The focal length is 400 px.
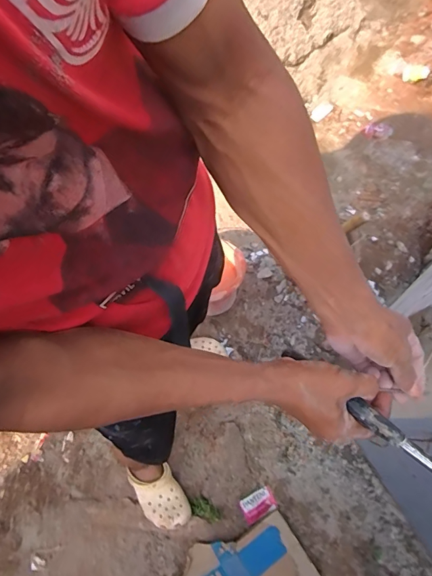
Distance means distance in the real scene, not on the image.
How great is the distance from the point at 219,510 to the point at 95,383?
2.830 feet

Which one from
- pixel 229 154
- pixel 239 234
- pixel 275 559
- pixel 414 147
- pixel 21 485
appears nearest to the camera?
pixel 229 154

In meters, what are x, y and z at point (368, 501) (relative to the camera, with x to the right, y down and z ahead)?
(0.411, 0.577, 1.073)

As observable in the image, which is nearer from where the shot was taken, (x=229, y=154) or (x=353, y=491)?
(x=229, y=154)

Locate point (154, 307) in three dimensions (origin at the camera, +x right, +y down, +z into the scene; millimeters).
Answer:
(-67, 21, 433)

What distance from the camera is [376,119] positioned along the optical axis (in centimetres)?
164.1

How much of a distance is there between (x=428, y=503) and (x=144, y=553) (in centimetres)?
74.0

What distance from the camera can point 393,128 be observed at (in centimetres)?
162.6

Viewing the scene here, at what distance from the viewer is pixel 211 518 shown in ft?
3.358

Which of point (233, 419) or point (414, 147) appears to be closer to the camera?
point (233, 419)

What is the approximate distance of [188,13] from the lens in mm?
203

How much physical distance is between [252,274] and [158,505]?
0.752 metres

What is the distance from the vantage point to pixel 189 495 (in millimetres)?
1055

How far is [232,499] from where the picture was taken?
3.466 ft

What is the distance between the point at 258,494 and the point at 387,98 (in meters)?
1.599

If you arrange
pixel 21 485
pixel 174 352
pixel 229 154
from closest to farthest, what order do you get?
pixel 229 154, pixel 174 352, pixel 21 485

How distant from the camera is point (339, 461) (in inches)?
43.52

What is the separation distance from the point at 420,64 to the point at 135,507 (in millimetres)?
1959

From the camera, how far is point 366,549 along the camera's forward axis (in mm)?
1044

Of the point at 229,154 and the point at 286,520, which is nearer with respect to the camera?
the point at 229,154

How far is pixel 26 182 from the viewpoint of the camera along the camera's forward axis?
0.239m

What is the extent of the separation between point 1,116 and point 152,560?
3.854ft

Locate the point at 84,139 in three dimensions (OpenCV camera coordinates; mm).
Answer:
(-82, -93, 248)
